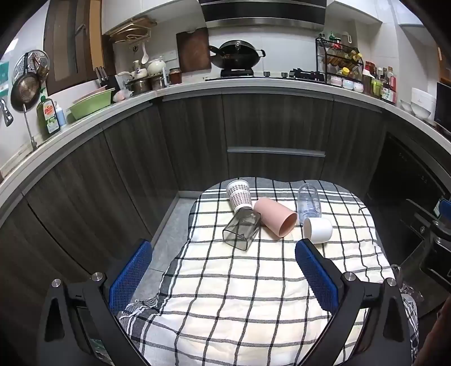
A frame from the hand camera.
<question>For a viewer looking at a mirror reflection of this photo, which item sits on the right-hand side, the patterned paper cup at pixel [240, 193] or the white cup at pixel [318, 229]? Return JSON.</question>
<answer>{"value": "the patterned paper cup"}</answer>
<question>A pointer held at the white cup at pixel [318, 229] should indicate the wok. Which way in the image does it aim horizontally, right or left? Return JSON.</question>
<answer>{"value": "left"}</answer>
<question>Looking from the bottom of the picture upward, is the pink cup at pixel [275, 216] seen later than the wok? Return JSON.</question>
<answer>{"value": "no"}</answer>
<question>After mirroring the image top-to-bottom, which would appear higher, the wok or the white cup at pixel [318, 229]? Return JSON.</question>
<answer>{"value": "the white cup"}</answer>
